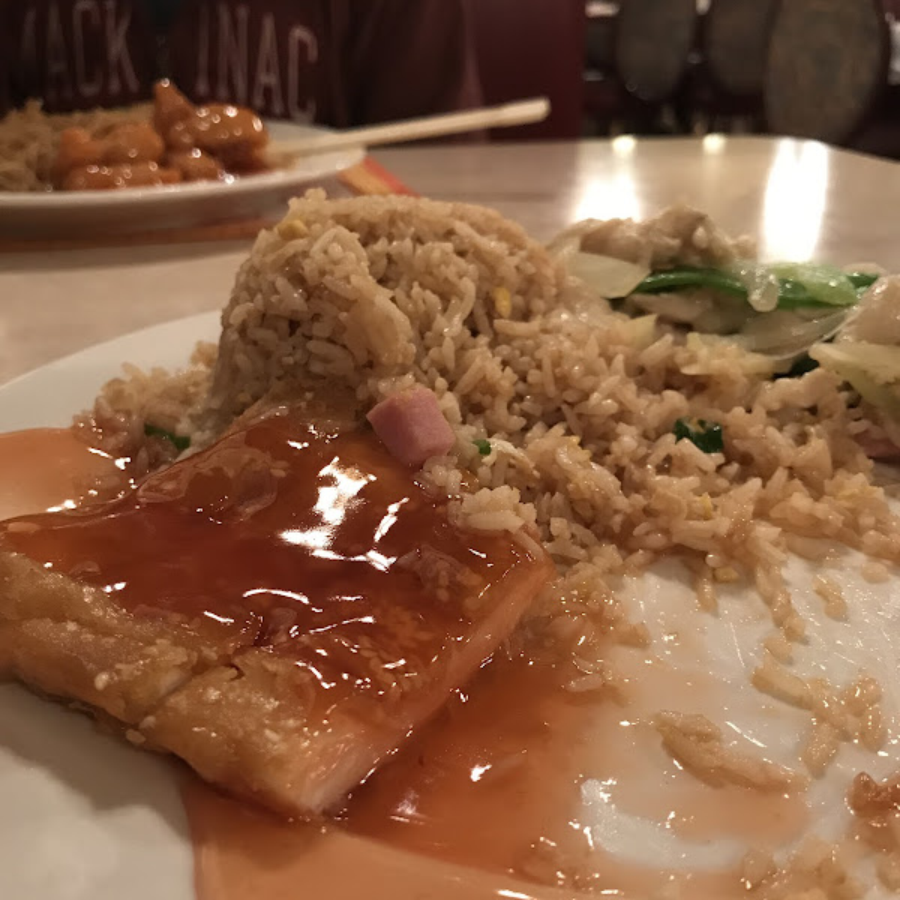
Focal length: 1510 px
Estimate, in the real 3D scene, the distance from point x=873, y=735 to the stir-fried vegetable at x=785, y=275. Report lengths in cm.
18.1 cm

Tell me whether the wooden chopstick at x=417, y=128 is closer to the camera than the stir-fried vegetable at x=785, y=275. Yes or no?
no

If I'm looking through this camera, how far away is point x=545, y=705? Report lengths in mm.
356 mm

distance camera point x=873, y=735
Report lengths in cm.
34.5 cm

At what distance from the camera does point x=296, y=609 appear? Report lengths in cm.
34.6 cm

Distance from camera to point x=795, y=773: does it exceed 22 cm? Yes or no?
yes

